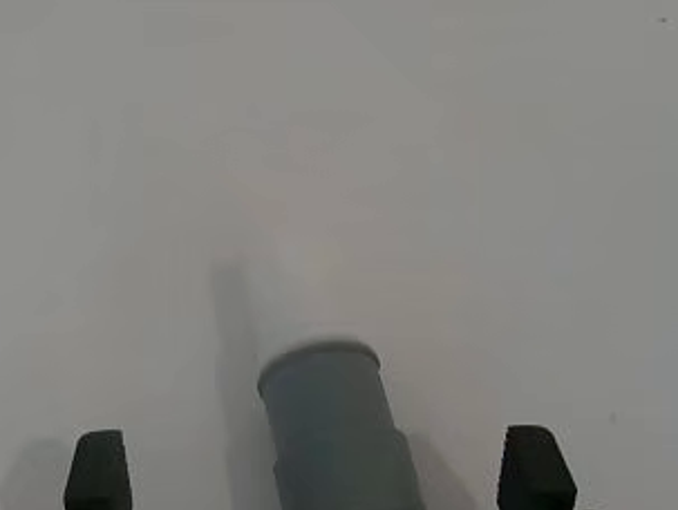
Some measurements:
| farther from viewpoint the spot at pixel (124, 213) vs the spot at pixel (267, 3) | the spot at pixel (267, 3) |
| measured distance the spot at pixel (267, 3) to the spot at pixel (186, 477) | 13.4 cm |
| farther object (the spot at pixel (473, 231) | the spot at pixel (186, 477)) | the spot at pixel (473, 231) |
